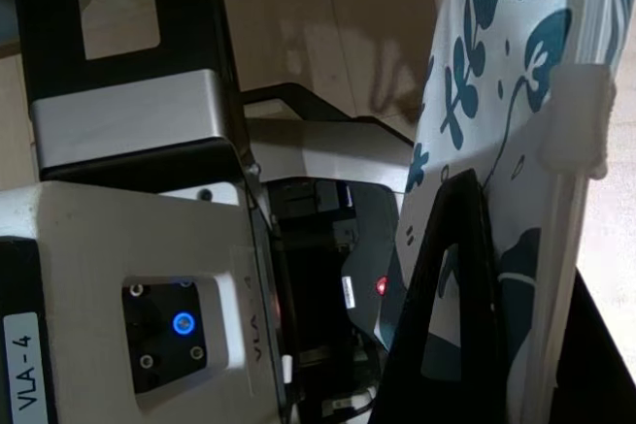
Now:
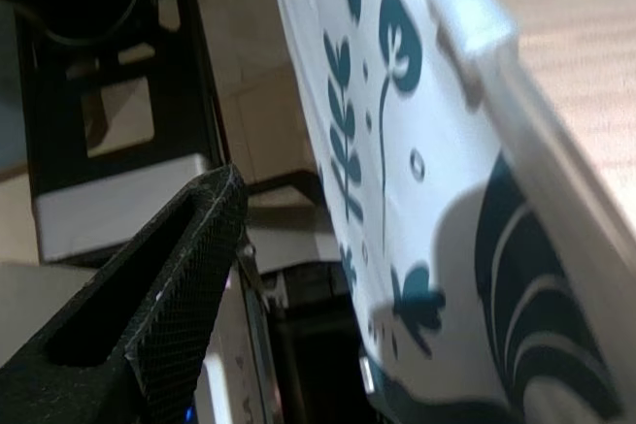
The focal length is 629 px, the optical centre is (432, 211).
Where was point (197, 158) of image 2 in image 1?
[207, 74]
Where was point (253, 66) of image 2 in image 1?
out of view
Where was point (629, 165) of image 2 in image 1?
out of view
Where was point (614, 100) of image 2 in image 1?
out of view
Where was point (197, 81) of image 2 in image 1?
out of view
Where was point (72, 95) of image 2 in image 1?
out of view
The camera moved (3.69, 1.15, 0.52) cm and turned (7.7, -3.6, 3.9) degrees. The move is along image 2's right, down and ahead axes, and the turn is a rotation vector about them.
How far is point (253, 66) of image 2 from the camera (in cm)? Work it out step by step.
Match in image 1: out of view, so can't triangulate
Depth ≈ 121.6 cm
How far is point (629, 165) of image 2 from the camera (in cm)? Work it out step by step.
Match in image 1: out of view, so can't triangulate
Depth ≈ 28.0 cm
